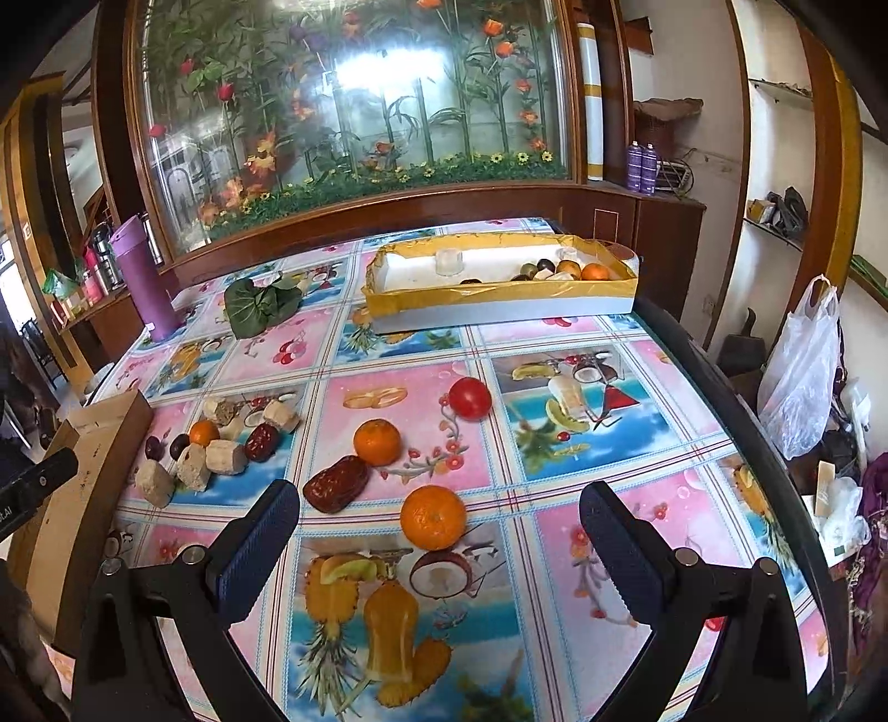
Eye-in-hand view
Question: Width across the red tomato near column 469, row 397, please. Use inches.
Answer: 1.3 in.

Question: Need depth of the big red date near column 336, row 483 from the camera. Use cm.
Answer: 19.4 cm.

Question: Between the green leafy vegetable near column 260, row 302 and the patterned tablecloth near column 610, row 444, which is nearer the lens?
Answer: The patterned tablecloth.

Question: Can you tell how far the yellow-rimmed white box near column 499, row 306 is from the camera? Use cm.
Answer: 32.7 cm.

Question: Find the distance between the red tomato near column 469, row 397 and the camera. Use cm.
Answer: 23.8 cm.

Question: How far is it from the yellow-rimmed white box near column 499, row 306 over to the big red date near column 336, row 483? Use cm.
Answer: 22.7 cm.

